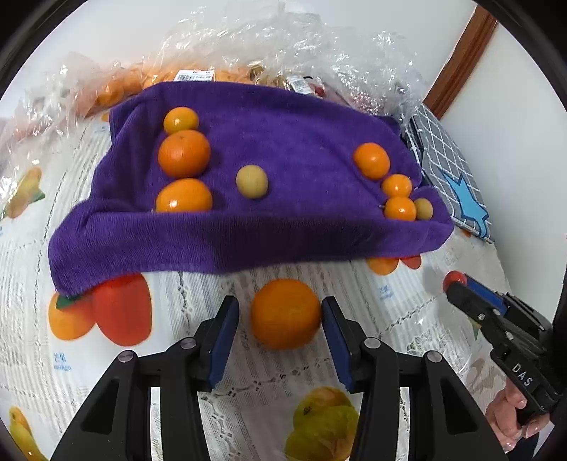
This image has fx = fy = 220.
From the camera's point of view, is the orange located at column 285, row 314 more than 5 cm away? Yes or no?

yes

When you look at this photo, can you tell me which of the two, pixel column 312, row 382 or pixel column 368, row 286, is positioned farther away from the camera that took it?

pixel column 368, row 286

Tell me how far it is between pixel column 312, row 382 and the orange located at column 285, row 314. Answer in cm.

about 5.4 cm

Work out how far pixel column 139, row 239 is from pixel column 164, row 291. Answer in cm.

about 3.6 cm

